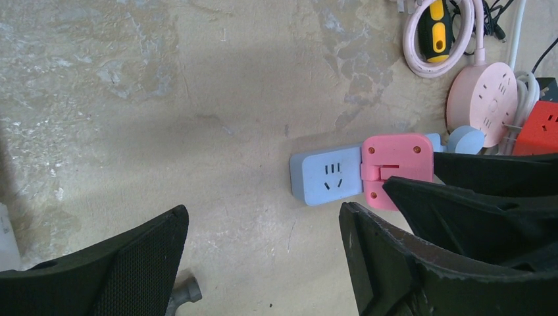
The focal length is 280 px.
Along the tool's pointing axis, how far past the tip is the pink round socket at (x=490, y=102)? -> 18.7 cm
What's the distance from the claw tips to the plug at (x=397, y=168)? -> 13.5 cm
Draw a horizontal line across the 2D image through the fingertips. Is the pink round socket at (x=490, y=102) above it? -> Yes
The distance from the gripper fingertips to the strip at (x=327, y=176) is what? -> 10.4 cm
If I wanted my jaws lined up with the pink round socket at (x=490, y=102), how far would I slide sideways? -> Right: 25.1 cm
